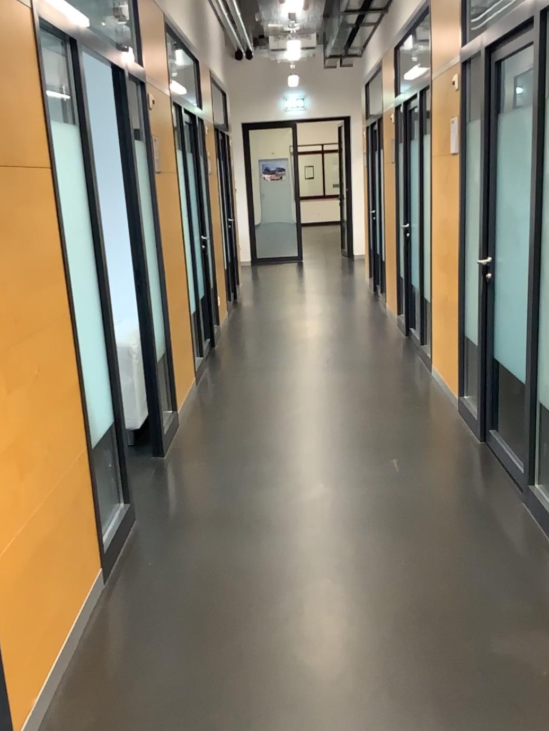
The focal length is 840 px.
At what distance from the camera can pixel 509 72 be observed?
3981 millimetres

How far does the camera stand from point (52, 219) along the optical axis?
9.43 feet

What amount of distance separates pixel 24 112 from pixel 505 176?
237cm

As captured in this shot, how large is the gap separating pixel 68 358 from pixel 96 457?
2.33 feet

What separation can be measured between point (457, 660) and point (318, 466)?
1.93 m

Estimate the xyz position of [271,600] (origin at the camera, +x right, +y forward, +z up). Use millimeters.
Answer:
(-14, 3079, -871)

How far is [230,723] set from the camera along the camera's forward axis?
2.38 metres

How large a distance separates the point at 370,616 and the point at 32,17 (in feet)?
7.55

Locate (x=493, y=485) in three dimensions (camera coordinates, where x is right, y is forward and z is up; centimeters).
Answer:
(106, 404, -58)

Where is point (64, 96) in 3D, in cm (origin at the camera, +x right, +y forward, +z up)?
(-77, 313, 98)

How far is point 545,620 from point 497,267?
6.17 ft

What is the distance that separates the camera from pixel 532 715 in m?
2.32

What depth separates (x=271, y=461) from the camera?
180 inches

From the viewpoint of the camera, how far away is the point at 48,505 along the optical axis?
2662mm

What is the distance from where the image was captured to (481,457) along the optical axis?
14.6 ft

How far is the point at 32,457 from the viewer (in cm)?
253

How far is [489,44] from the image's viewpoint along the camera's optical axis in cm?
426

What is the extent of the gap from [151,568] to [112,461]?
0.63m
